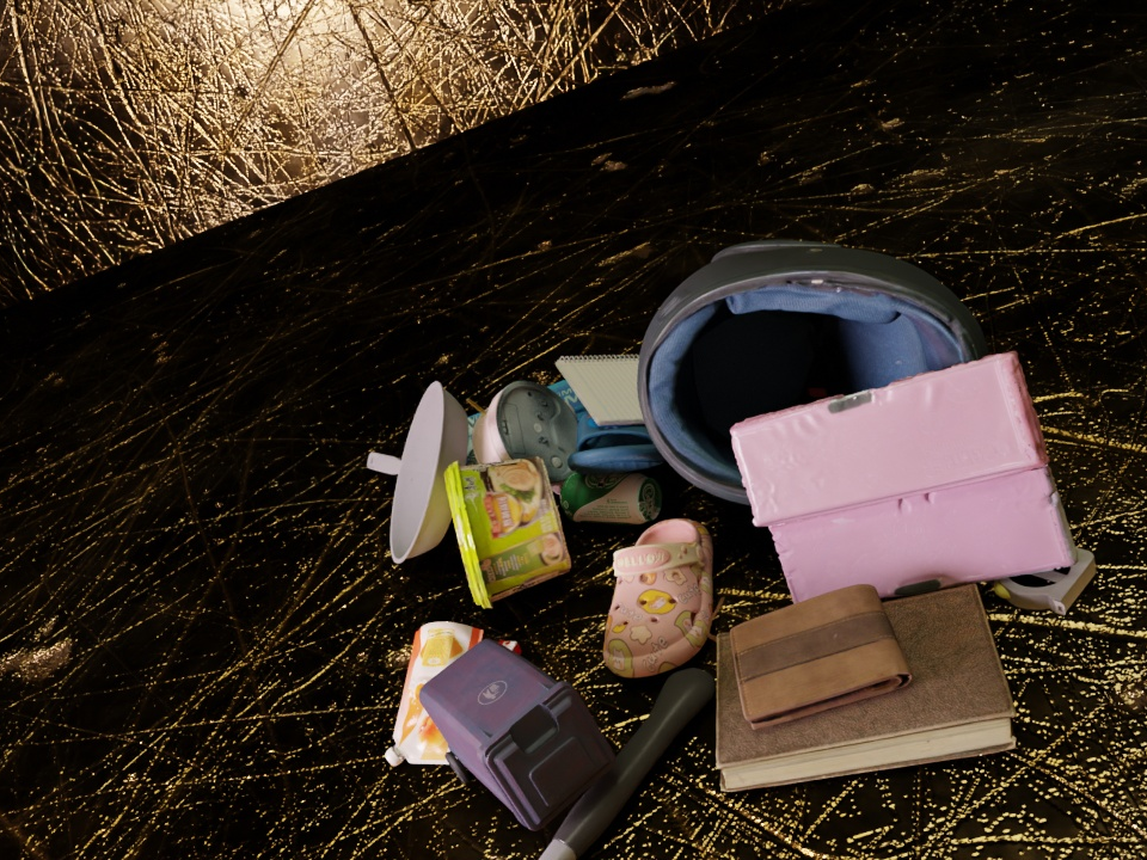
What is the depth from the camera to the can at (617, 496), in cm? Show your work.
Edge pixels: (559, 497), (662, 497)
Physical size parallel to the image plane ≈ 10.5 cm
Size in the image = 662 - 559 = 103 px
Focal length ≈ 1100 px
Depth = focal length * physical size / size in the image = 1100 * 10.5 / 103 = 112.1 cm
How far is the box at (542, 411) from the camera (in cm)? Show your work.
Edge pixels: (476, 461), (635, 360)
Physical size parallel to the image plane ≈ 22.6 cm
Size in the image = sqrt((635 - 476)^2 + (461 - 360)^2) = 188 px
Depth = focal length * physical size / size in the image = 1100 * 22.6 / 188 = 132.2 cm
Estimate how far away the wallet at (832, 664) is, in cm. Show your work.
Edge pixels: (735, 677), (894, 631)
Physical size parallel to the image plane ≈ 12.2 cm
Size in the image = sqrt((894 - 735)^2 + (677 - 631)^2) = 166 px
Depth = focal length * physical size / size in the image = 1100 * 12.2 / 166 = 80.8 cm
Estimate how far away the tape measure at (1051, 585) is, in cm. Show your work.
Edge pixels: (997, 594), (1093, 554)
Physical size parallel to the image plane ≈ 8.1 cm
Size in the image = sqrt((1093 - 997)^2 + (594 - 554)^2) = 104 px
Depth = focal length * physical size / size in the image = 1100 * 8.1 / 104 = 85.7 cm
